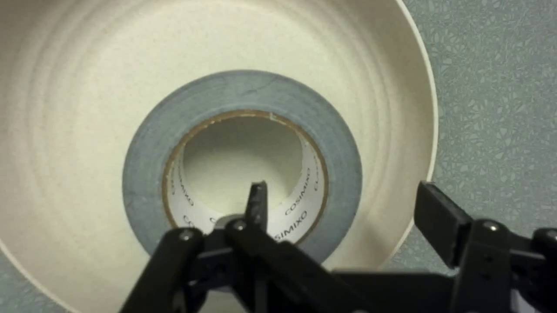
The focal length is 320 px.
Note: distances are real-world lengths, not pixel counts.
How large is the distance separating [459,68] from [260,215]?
0.575ft

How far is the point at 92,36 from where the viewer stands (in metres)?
0.175

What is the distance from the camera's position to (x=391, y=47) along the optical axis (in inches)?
7.07

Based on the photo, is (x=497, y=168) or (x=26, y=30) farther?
(x=497, y=168)

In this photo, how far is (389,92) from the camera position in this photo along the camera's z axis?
7.56 inches

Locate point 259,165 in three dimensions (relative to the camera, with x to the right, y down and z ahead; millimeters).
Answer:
(-13, 5, 204)

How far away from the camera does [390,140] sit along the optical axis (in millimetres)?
197

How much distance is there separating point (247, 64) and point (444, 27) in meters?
0.129

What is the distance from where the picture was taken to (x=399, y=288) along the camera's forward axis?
9.0 centimetres

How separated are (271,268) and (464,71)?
7.90 inches

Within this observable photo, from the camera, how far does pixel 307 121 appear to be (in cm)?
15.5

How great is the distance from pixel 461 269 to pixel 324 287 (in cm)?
4.0

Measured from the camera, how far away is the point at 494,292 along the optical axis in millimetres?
78

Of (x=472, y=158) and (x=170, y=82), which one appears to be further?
(x=472, y=158)

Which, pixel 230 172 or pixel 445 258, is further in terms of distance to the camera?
pixel 230 172

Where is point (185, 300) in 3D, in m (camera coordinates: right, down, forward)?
(-0.028, 0.043, 0.097)

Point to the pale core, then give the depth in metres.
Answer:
(300, 204), 0.190 metres

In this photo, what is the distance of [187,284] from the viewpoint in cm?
9.8
